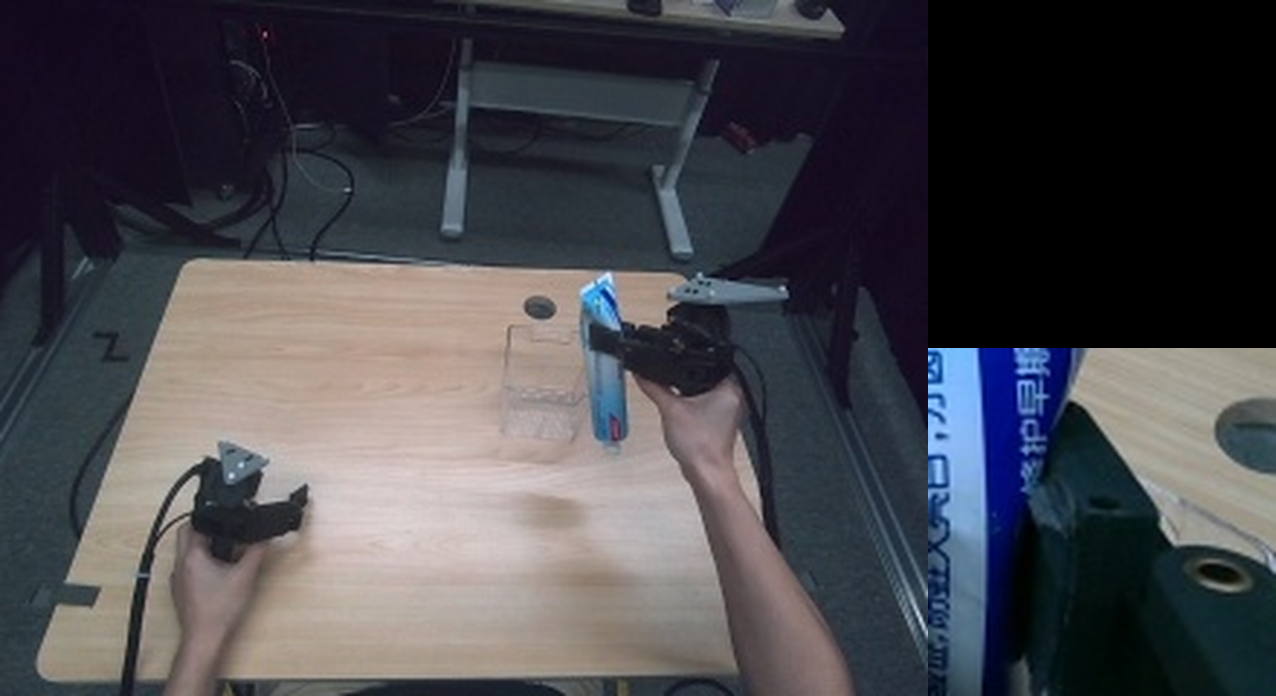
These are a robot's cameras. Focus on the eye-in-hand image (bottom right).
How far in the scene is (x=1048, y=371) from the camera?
0.274ft

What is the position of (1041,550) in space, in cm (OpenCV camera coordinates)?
(-0.7, 0.3, 8.4)

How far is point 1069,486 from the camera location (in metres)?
0.083

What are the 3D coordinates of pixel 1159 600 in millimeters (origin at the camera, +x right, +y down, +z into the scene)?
(5, 7, 77)

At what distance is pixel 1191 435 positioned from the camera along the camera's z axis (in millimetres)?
395

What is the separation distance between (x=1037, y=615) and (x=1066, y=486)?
0.015 metres

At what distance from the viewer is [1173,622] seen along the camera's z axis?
0.074 meters

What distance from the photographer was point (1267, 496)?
37.5 cm

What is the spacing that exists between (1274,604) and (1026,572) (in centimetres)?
2.6

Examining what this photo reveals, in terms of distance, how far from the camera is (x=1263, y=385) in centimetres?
41.7

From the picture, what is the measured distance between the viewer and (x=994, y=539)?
8.7 cm

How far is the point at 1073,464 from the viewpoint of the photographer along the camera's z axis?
87 millimetres

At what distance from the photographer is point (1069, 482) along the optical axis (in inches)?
3.30

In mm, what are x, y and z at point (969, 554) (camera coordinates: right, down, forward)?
(-15, 4, 86)
